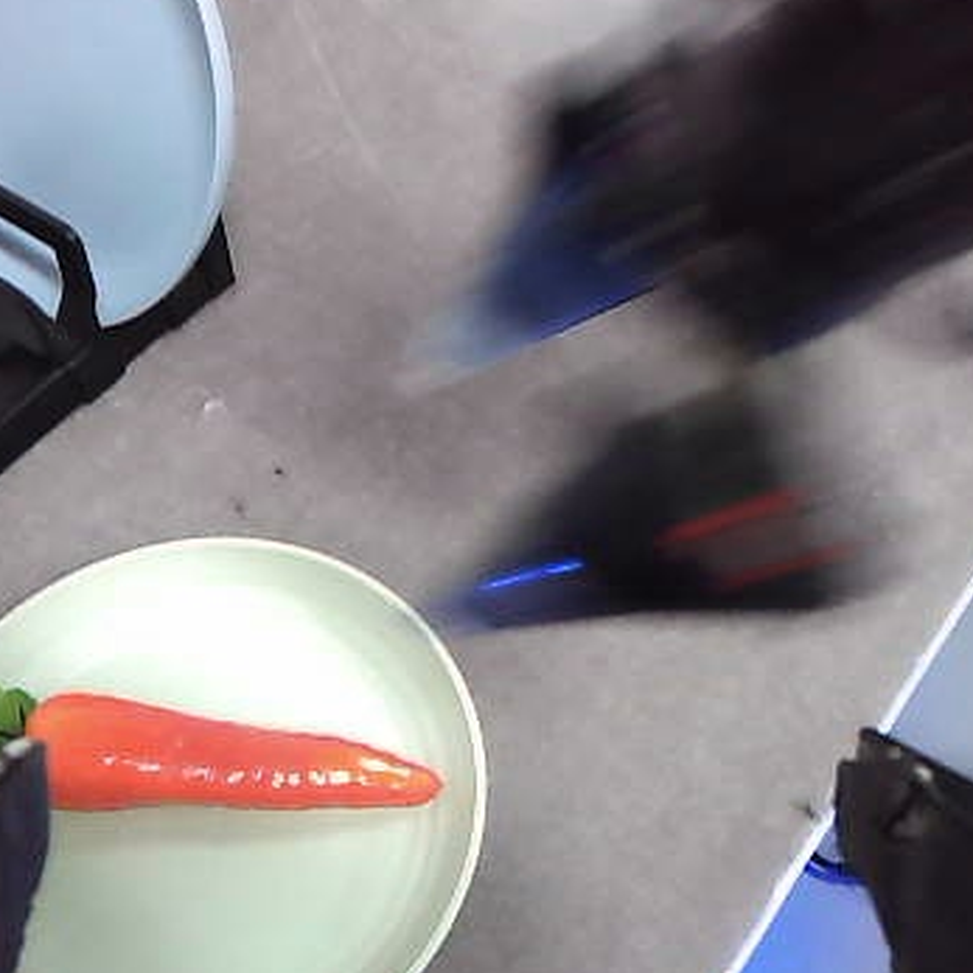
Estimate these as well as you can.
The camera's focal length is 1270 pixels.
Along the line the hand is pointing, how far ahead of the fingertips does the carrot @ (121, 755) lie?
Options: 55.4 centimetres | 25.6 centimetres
25.6 centimetres

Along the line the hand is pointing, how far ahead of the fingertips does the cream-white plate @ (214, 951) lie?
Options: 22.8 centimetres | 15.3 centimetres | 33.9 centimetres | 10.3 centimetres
22.8 centimetres

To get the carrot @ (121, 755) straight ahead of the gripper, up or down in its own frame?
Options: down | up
down

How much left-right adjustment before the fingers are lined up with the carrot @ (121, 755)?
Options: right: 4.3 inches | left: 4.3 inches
left: 4.3 inches

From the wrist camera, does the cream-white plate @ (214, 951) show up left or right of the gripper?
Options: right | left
left

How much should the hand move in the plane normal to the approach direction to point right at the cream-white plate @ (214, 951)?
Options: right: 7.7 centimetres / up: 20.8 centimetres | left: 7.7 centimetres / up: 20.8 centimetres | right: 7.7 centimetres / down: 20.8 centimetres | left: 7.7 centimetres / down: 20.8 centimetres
left: 7.7 centimetres / down: 20.8 centimetres

